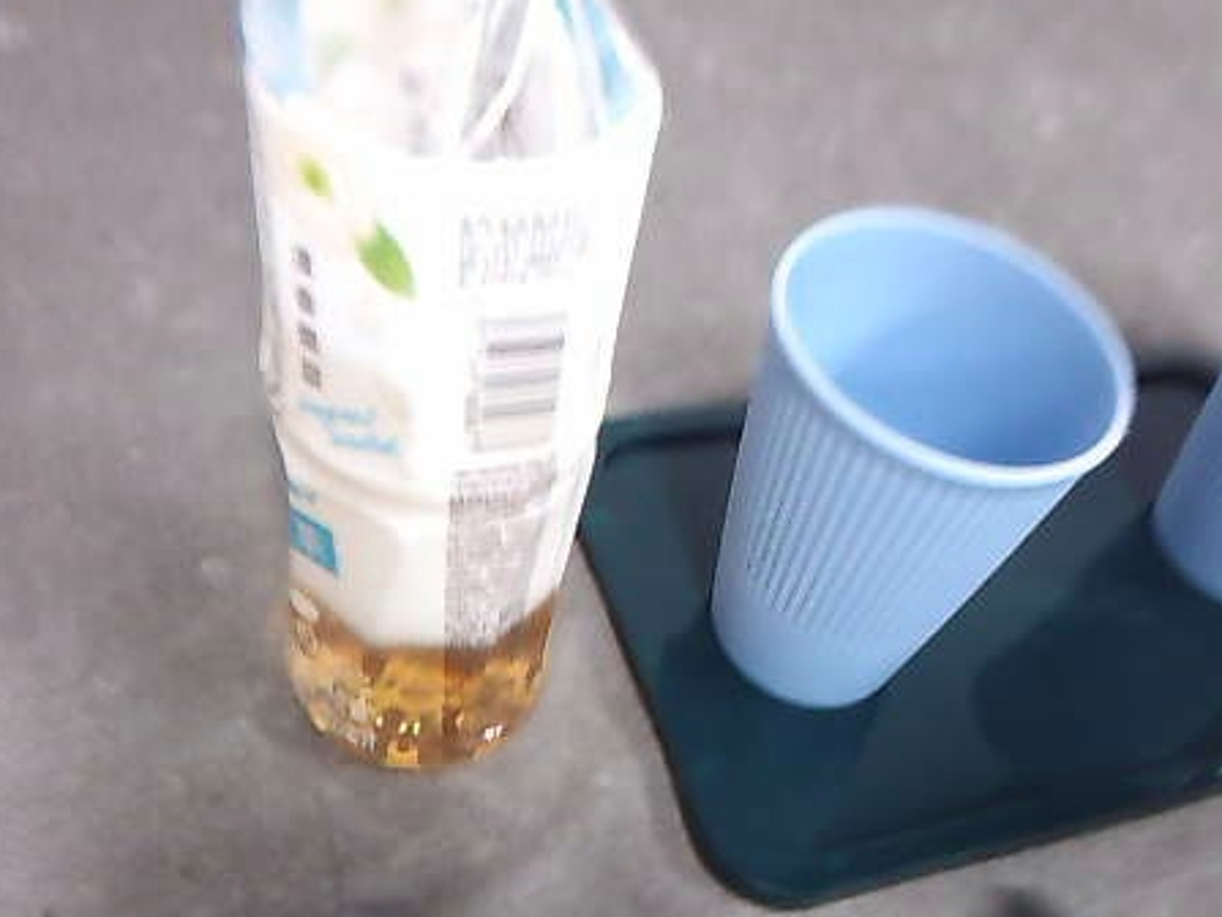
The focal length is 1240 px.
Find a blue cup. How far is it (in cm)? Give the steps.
Pixel: (945, 380)
Edge pixels: (712, 592), (1040, 257)
Span in the image = √((1040 - 712)² + (592 - 257)²) = 469 px
True span ≈ 11.6 cm
Depth = focal length · true span / span in the image = 1240 · 11.6 / 469 = 30.7 cm
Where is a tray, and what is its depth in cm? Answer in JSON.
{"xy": [1092, 694], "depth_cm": 36.0}
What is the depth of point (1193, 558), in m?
0.392
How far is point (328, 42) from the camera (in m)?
0.169
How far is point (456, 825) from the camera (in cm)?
29.9
